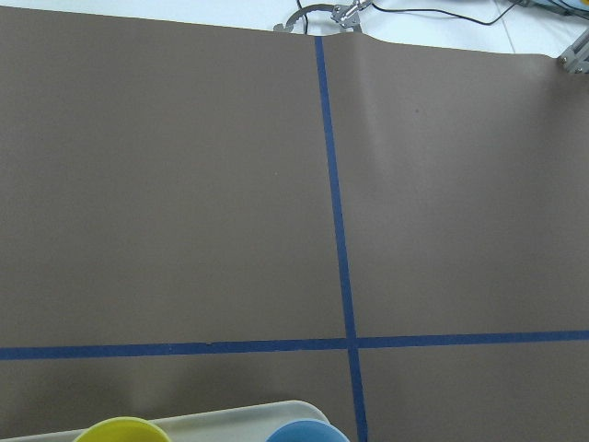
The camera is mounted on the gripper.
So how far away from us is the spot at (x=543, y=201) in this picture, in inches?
20.3 in
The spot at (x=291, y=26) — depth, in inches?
27.6 in
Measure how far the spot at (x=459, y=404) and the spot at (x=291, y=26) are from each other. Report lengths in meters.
0.600 m
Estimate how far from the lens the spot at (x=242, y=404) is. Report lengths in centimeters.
36.7 cm
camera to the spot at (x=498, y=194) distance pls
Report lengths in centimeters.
50.8 cm
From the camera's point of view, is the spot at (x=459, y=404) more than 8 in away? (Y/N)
Y
